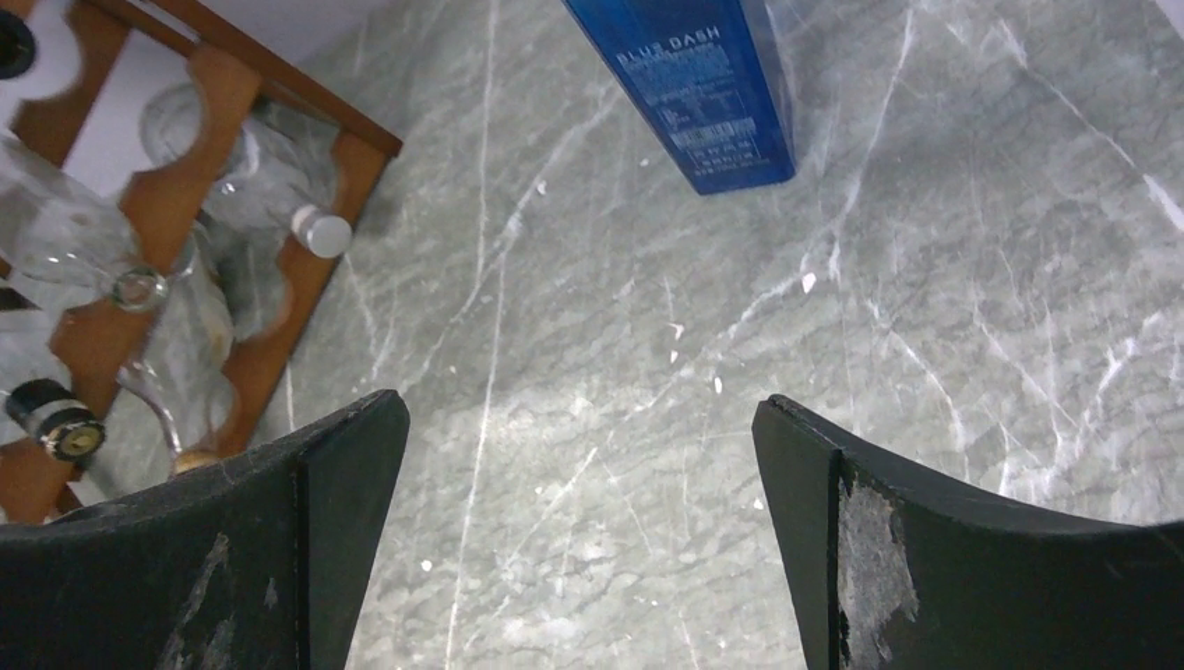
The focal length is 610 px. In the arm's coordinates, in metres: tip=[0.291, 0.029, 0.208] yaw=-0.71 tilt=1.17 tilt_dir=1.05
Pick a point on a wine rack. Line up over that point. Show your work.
Wine rack: at (240, 73)
Where the gripper would land: (749, 454)
Offset right in the image ~ -0.278 m
Offset up in the image ~ 0.238 m
Image right, in the arm's axes = (cos(yaw), sin(yaw)) = (cos(-0.71), sin(-0.71)) = (0.758, -0.652)
Image up, in the arm's axes = (-sin(yaw), cos(yaw)) = (0.652, 0.758)
Move = offset right * image right + offset up * image up = -0.278 * (0.758, -0.652) + 0.238 * (0.652, 0.758) = (-0.056, 0.362) m
New position = tip + move = (0.291, 0.029) + (-0.056, 0.362) = (0.235, 0.391) m
Distance to move = sqrt((-0.056)**2 + 0.362**2) = 0.366 m
Lined up already (within 0.02 m)? 0.366 >= 0.02, so no
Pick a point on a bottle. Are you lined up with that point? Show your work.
Bottle: at (67, 236)
Where the gripper would land: (749, 454)
Offset right in the image ~ -0.374 m
Offset up in the image ~ 0.132 m
Image right, in the arm's axes = (cos(yaw), sin(yaw)) = (cos(-0.71), sin(-0.71)) = (0.758, -0.652)
Image up, in the arm's axes = (-sin(yaw), cos(yaw)) = (0.652, 0.758)
Move = offset right * image right + offset up * image up = -0.374 * (0.758, -0.652) + 0.132 * (0.652, 0.758) = (-0.197, 0.344) m
New position = tip + move = (0.291, 0.029) + (-0.197, 0.344) = (0.094, 0.373) m
Distance to move = sqrt((-0.197)**2 + 0.344**2) = 0.396 m
Lined up (within 0.02 m)? 0.396 >= 0.02, so no
